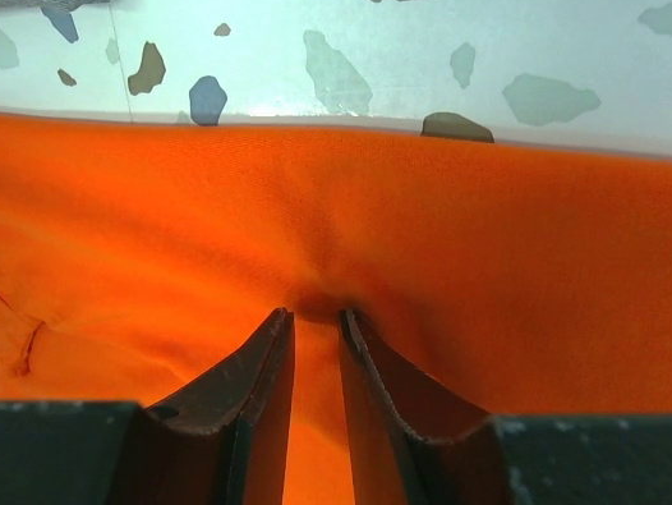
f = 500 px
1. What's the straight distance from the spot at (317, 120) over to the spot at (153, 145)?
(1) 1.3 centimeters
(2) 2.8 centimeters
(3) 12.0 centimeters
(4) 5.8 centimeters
(4) 5.8 centimeters
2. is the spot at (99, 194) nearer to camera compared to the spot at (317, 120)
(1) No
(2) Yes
(1) No
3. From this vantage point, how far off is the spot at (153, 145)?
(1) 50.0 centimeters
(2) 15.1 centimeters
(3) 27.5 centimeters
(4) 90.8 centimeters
(2) 15.1 centimeters
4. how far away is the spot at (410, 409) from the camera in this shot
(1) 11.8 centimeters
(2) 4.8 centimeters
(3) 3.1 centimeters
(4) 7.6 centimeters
(4) 7.6 centimeters
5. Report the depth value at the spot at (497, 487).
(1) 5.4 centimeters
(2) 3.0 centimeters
(2) 3.0 centimeters
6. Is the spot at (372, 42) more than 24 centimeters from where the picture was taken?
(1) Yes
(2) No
(2) No
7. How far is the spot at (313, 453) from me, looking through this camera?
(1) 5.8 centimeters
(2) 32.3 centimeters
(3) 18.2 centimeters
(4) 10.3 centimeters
(3) 18.2 centimeters
